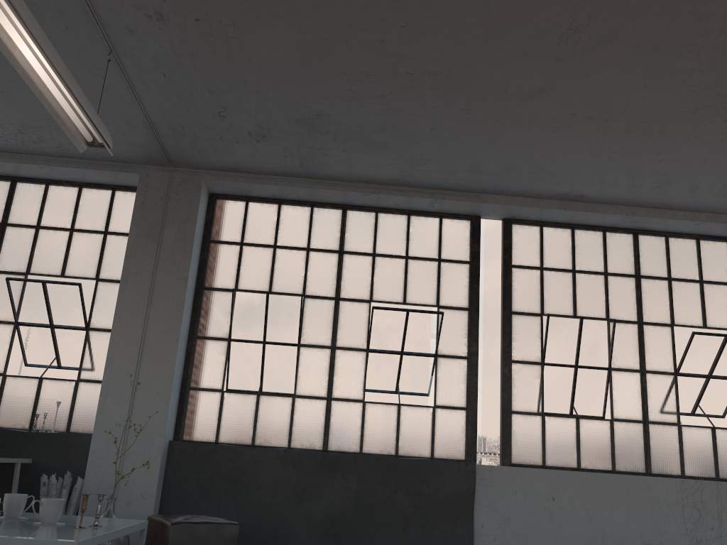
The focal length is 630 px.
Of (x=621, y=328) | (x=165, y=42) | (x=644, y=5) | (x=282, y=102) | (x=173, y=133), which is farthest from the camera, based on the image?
(x=621, y=328)

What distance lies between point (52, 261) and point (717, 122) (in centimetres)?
549

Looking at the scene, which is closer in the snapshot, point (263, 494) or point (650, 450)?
point (263, 494)

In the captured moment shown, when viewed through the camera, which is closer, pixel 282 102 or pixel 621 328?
pixel 282 102

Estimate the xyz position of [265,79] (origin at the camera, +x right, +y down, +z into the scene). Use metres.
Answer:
(-0.66, -1.42, 4.24)

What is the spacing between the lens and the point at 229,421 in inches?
211

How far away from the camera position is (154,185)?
5566 millimetres

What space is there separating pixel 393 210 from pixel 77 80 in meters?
2.84

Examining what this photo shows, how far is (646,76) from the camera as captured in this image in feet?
12.9

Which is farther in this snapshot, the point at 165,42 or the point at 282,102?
the point at 282,102

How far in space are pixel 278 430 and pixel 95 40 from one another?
3256mm

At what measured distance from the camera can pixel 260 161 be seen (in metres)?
5.40

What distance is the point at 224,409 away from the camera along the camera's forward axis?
5394mm

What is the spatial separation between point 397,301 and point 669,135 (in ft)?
8.37

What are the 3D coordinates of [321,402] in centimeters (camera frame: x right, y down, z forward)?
(-37, 97, 546)

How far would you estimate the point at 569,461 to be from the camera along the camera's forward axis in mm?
5438

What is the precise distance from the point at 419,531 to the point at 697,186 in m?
3.69

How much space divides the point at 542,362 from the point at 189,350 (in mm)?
3135

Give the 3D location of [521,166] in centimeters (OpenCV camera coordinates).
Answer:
(130, -102, 517)

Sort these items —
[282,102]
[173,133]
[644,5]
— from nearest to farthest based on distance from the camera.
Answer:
[644,5], [282,102], [173,133]

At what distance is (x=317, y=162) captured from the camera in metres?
5.36

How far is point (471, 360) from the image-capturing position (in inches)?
220

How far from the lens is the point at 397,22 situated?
361 centimetres
